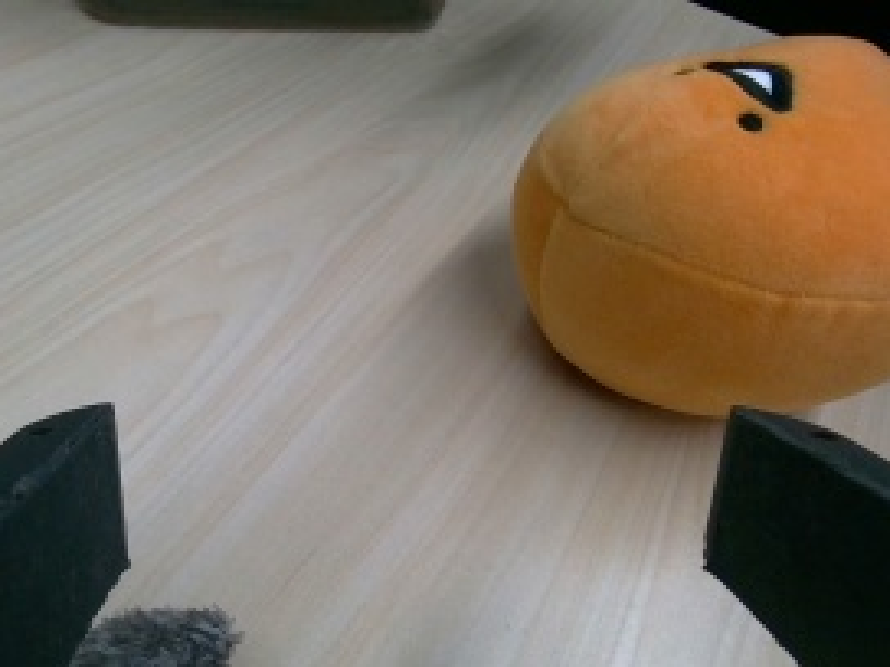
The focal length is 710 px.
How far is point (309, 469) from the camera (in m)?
0.203
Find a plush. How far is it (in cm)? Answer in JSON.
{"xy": [780, 233], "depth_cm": 16.5}
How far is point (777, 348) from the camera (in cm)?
18.0
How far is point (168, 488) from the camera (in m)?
0.192
